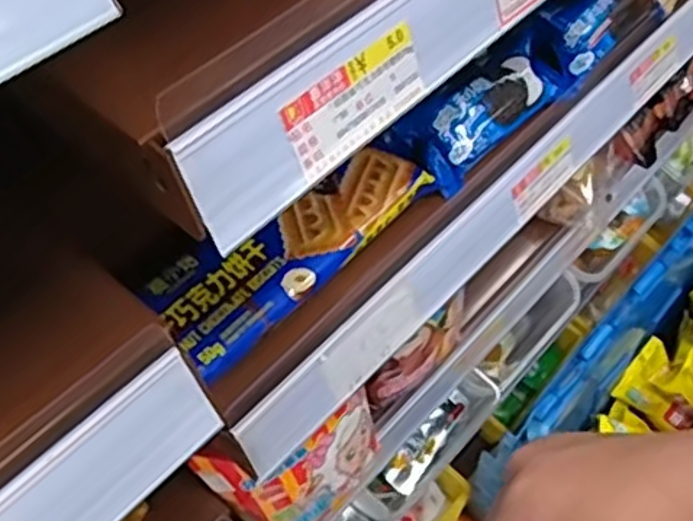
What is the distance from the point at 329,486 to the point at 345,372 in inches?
4.01

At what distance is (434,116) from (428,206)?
0.053m

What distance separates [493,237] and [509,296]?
8.26 inches

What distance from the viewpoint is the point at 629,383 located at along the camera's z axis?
0.980 meters

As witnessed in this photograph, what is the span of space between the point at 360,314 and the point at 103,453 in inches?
7.01

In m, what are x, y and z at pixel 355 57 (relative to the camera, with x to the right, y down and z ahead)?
(0.004, -0.070, 0.295)

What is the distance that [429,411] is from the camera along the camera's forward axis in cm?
72.4

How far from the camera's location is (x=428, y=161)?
19.93 inches

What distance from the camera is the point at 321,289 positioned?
17.61 inches

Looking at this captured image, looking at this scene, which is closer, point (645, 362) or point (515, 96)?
point (515, 96)

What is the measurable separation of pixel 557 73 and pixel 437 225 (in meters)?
0.140

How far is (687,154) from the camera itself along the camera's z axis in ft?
3.163

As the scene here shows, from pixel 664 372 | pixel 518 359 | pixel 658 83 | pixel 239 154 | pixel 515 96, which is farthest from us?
pixel 664 372

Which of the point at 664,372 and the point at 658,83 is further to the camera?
the point at 664,372

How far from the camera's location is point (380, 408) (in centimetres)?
59.7

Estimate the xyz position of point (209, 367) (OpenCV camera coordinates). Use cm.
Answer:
(-6.4, 5.1, 40.8)

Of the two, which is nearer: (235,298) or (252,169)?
(252,169)

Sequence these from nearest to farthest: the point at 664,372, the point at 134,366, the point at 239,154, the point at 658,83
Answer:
the point at 239,154 < the point at 134,366 < the point at 658,83 < the point at 664,372

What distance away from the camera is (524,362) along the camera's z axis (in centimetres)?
87.2

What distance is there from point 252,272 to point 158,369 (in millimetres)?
118

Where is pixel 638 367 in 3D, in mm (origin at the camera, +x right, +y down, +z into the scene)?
(345, 126, 980)

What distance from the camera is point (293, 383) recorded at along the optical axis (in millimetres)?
435

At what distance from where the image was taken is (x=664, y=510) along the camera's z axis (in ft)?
1.188
